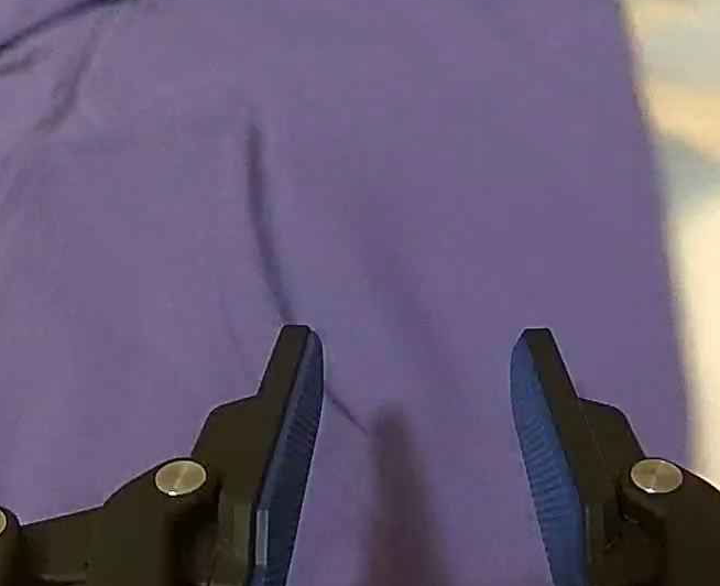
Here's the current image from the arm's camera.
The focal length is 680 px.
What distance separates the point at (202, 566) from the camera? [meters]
The point at (202, 566) sits about 0.075 m away.

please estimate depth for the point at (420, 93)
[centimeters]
It's about 25.9 cm away.

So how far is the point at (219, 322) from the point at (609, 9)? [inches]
Roughly 8.0 in in a straight line.

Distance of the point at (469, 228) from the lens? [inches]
Estimated at 8.5 in.

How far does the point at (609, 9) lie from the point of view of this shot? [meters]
It's roughly 0.255 m from the lens.

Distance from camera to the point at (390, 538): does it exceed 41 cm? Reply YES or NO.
NO

